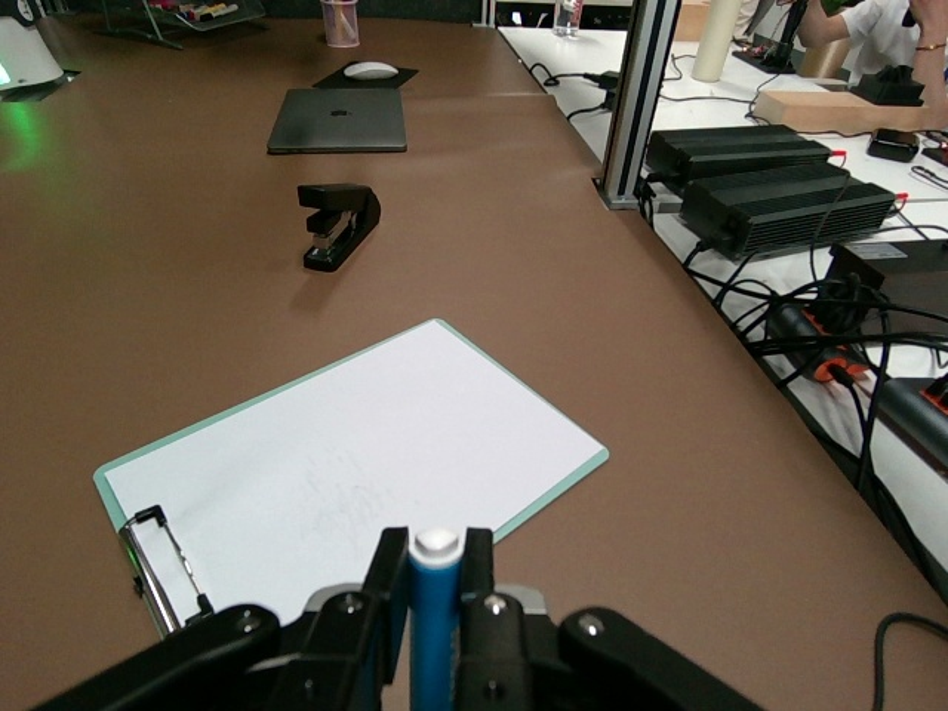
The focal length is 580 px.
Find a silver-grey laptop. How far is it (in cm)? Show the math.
Pixel: (317, 119)
Edges: (275, 121), (403, 119)
Size in pixels = √((403 − 275)² + (121 − 119)²) = 128 px
Real size ≈ 21.4 cm
Depth = focal length × real size / size in pixels = 580 × 21.4 / 128 = 97.0 cm
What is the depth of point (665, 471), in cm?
42.9
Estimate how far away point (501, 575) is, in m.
0.36
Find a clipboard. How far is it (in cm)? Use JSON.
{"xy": [412, 433], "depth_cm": 44.4}
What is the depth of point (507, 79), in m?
1.25
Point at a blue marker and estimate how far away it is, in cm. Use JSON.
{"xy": [436, 551], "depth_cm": 14.3}
